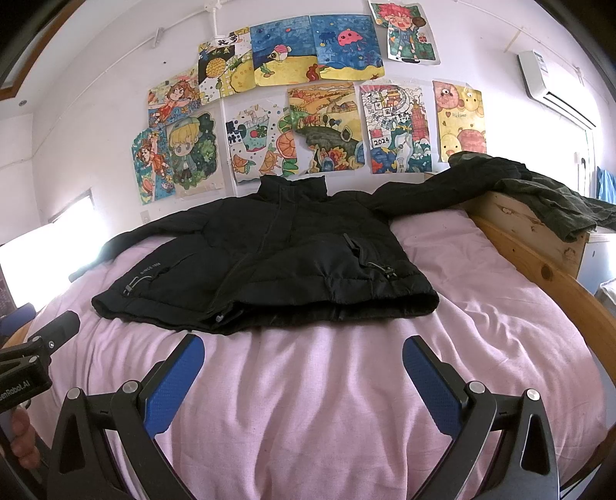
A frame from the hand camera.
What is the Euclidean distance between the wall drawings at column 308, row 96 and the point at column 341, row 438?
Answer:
947 mm
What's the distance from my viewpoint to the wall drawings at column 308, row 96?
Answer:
715 mm
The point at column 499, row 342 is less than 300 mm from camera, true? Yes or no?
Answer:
yes
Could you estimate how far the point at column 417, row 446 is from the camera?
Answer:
108 mm
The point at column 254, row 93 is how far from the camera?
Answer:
718 mm
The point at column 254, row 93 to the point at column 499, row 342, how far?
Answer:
992 mm
